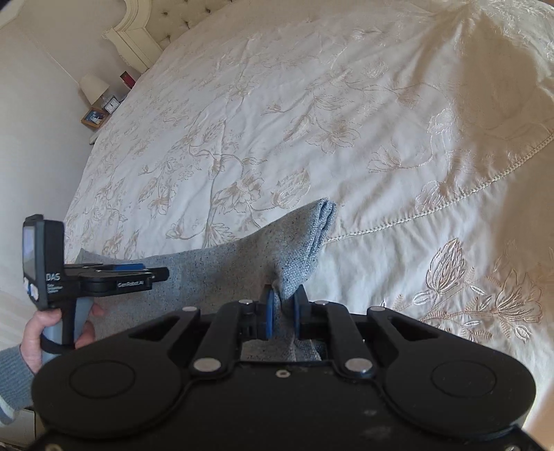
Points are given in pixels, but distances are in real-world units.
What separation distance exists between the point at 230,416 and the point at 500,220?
0.270 metres

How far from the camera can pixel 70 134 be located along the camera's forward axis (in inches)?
51.54

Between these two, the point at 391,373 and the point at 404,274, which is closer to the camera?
the point at 391,373

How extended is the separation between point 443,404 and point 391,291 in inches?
7.17

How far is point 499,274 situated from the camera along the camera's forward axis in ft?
0.559

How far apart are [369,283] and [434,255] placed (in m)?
0.067

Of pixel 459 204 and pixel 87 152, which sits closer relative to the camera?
pixel 459 204

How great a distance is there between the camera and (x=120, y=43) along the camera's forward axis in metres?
1.148

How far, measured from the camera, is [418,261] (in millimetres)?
208

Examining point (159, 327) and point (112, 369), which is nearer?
point (112, 369)

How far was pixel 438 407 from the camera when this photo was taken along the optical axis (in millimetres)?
37

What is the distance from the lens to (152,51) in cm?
132.2

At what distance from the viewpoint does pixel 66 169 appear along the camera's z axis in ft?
4.237

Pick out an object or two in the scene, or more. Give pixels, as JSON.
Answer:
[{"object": "grey pants", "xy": [242, 267]}, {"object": "bed", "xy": [311, 121]}]

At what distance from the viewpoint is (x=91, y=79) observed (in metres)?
1.263

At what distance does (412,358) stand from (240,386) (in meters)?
0.044

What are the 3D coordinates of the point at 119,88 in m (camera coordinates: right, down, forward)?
(-1.238, -1.087, 1.445)

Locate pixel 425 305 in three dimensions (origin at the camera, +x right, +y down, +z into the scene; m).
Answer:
(0.124, 0.063, 0.192)
